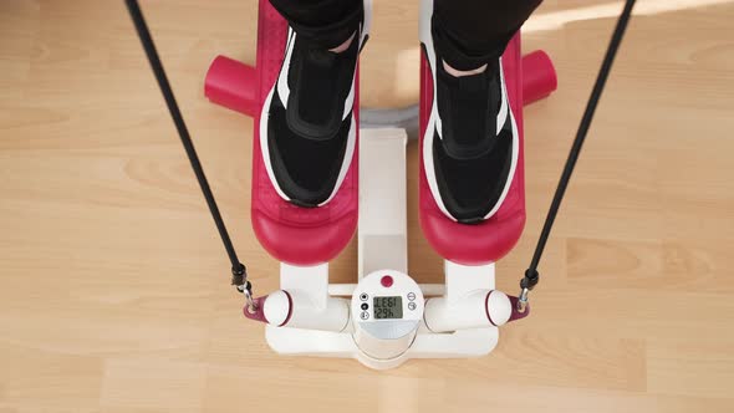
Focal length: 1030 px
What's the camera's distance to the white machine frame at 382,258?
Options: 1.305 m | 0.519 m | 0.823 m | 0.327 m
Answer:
1.305 m
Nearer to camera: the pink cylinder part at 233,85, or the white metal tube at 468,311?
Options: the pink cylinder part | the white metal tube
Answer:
the white metal tube
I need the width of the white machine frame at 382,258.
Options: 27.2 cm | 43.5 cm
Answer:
27.2 cm
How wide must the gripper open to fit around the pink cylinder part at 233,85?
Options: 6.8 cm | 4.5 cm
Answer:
6.8 cm
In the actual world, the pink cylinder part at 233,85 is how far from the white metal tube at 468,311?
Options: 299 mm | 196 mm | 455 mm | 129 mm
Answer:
455 mm
